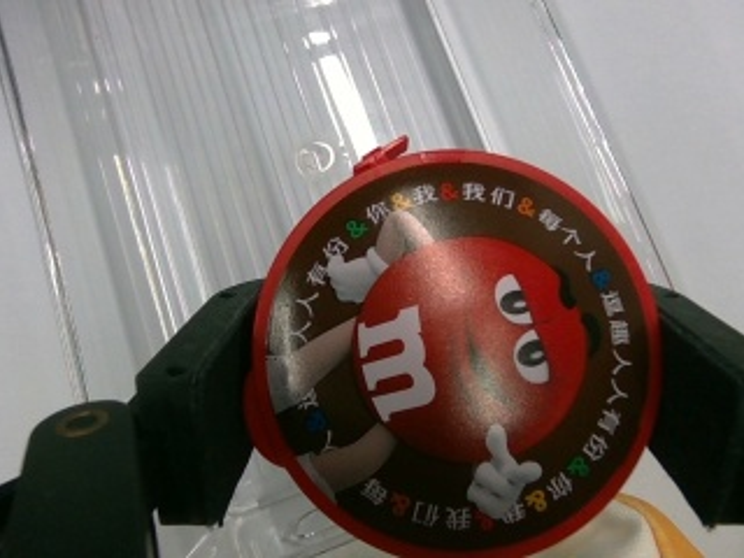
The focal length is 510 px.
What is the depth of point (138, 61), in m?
0.22
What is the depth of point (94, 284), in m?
0.20
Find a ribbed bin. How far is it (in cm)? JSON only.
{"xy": [256, 149], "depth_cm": 21.6}
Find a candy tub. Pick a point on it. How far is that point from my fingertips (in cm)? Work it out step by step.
Where the fingertips would meet: at (438, 317), depth ≈ 11.2 cm
Candy tub: at (454, 368), depth ≈ 8.1 cm
Forward = object depth - fingertip depth = 8.1 - 11.2 = -3.1 cm
Right of the fingertips ≈ 0.0 cm
Down from the fingertips ≈ 0.6 cm
Straight-line distance = √(forward² + right² + down²) = √((-3.1)² + 0.0² + 0.6²) = 3.2 cm
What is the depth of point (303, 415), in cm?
8.1
